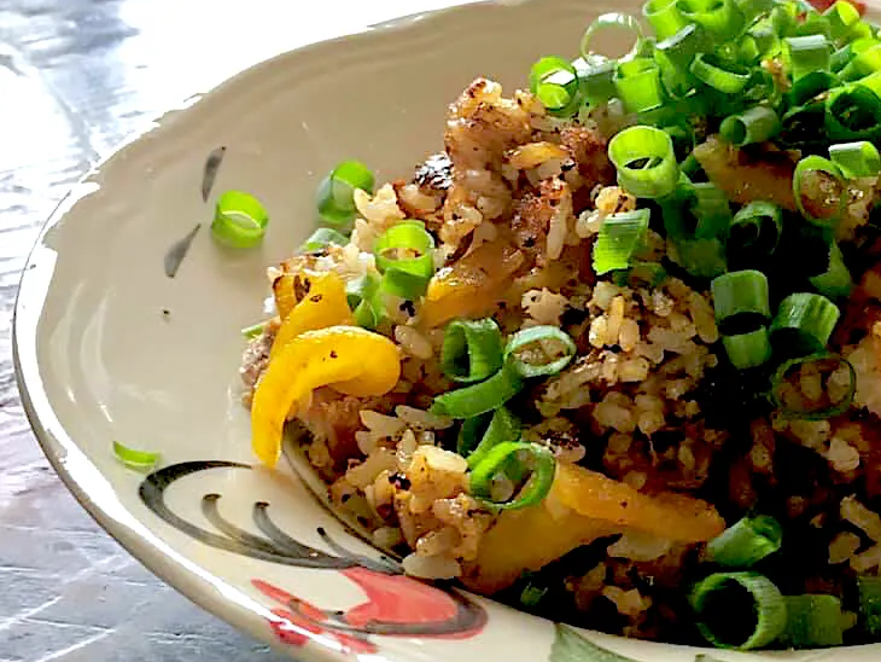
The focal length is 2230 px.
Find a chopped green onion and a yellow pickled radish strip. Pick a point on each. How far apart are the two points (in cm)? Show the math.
Chopped green onion: at (739, 610), depth ≈ 30.2 cm
Yellow pickled radish strip: at (636, 506), depth ≈ 30.1 cm
Offset across the image ≈ 2.0 cm
Depth offset = 30.2 - 30.1 = 0.1 cm
Straight-line distance = √(offset across the image² + depth offset²) = √(2.0² + 0.1²) = 2.0 cm
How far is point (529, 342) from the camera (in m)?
0.313
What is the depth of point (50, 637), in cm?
33.1
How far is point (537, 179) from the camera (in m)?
0.330
